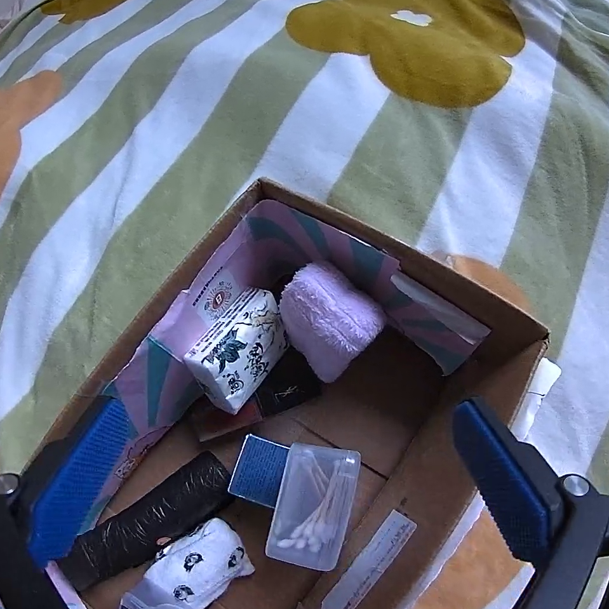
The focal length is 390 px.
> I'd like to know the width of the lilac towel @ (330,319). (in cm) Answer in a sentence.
Measured across, the lilac towel @ (330,319) comes to 4.9 centimetres.
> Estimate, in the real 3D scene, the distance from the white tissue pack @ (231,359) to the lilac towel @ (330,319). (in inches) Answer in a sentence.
Going straight from the white tissue pack @ (231,359) to the lilac towel @ (330,319) covers 2.2 inches.
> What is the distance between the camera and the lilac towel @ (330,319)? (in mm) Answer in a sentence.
The camera sees the lilac towel @ (330,319) at a depth of 187 millimetres.
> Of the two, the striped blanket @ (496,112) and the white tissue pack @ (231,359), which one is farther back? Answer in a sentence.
Of the pair the striped blanket @ (496,112) and the white tissue pack @ (231,359), the one farther out is the striped blanket.
